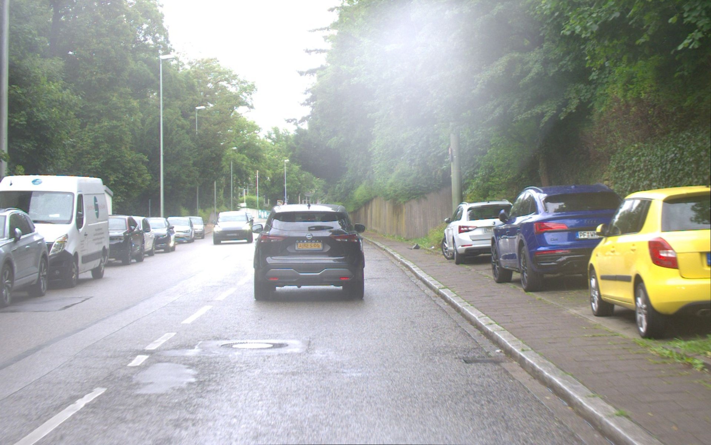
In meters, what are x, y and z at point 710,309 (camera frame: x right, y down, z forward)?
(3.44, 0.87, 12.21)

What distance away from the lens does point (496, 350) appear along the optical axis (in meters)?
13.7

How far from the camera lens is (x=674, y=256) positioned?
1232 centimetres

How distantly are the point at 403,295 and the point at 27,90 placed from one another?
20050 millimetres

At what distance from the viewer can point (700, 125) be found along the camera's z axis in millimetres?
23131

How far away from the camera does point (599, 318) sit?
1562 cm

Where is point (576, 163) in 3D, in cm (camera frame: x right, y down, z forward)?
(625, -151, 3560)

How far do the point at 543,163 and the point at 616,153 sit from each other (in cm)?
810

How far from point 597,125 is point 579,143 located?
3.00m

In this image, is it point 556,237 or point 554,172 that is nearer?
point 556,237

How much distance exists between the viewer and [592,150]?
3181 centimetres

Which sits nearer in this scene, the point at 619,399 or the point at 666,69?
the point at 619,399

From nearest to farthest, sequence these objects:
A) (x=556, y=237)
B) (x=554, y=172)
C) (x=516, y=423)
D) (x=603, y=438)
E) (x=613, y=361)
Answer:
(x=603, y=438), (x=516, y=423), (x=613, y=361), (x=556, y=237), (x=554, y=172)

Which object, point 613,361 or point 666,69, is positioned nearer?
point 613,361

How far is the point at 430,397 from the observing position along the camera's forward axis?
10.3m

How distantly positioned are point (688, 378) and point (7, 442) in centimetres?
526

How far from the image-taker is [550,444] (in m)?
8.21

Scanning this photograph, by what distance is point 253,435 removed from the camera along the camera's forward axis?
8.44 metres

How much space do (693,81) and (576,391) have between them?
43.4ft

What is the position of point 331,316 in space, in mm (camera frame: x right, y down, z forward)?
(-307, 1384, 17963)

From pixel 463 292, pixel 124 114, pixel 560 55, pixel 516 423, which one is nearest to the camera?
pixel 516 423

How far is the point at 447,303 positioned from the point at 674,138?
22.1 ft

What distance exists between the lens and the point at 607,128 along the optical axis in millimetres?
29883
